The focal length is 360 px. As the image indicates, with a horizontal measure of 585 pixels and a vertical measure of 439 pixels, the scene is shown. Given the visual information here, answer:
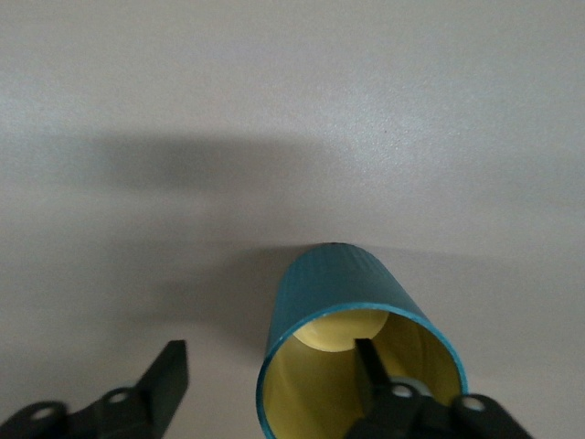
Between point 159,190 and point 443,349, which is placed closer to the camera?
point 443,349

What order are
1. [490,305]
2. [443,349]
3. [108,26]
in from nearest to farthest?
[443,349]
[108,26]
[490,305]

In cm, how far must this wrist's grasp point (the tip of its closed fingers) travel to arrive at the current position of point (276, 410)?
2.7

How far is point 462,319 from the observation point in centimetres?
22.8

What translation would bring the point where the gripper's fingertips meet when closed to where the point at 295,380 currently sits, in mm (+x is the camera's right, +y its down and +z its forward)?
(11, 29, 31)

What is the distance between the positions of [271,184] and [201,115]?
5.6cm

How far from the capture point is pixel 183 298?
226 millimetres

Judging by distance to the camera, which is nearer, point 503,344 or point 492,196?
point 492,196

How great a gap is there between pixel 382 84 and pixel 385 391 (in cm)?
15.8

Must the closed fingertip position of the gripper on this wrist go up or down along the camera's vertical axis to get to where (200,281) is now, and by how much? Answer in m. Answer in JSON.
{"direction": "up", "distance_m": 0.022}

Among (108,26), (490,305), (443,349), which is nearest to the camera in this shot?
(443,349)

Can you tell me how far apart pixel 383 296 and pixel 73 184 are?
0.189 metres

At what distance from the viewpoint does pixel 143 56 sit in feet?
0.640

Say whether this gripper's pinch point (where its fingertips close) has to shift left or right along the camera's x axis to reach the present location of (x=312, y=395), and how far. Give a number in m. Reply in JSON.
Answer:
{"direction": "right", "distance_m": 0.020}

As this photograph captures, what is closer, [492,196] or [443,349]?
[443,349]

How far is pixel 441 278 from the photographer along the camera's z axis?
8.73 inches

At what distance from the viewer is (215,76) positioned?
0.647ft

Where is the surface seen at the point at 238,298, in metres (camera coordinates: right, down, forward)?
(-0.036, 0.049, 0.226)

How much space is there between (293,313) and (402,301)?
0.045 m

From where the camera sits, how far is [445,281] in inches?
8.74

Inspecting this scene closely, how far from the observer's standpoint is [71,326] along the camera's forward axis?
0.230 metres

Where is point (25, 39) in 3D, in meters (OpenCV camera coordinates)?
(-0.149, -0.100, 0.194)

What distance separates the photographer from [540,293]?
0.224 m

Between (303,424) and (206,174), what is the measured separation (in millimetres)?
143

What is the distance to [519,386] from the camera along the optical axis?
0.238 metres

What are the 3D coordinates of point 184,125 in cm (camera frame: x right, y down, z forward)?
(-6.4, -5.5, 20.3)

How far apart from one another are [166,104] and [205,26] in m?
0.048
